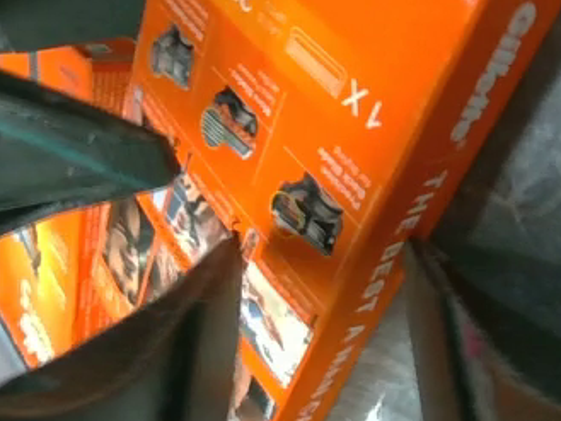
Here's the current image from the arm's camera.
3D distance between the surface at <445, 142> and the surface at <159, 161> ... 6.6 cm
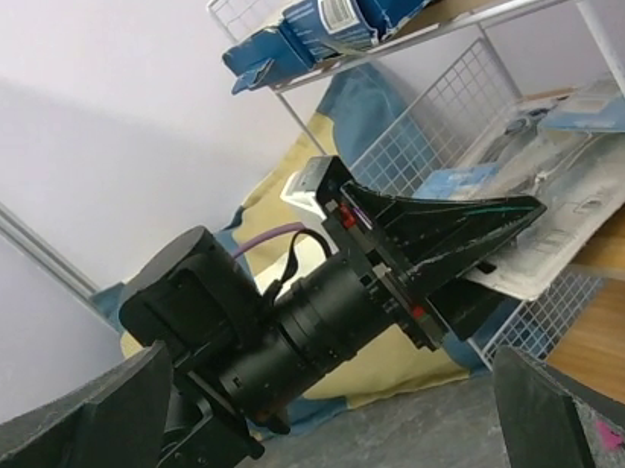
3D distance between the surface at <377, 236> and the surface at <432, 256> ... 3.3 cm
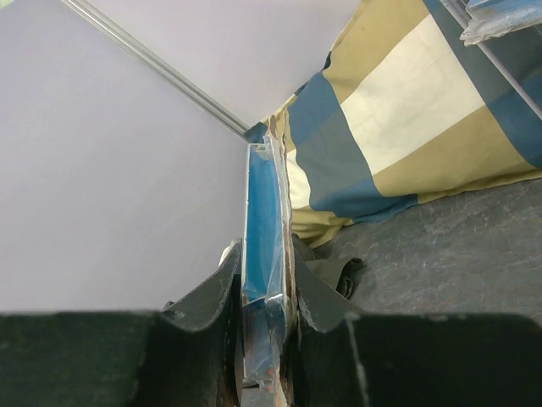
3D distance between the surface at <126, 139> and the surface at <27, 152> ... 21.4 cm
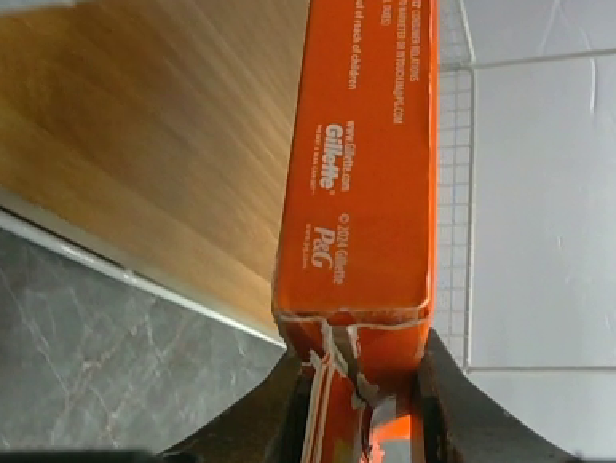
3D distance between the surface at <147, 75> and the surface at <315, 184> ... 11.4 cm
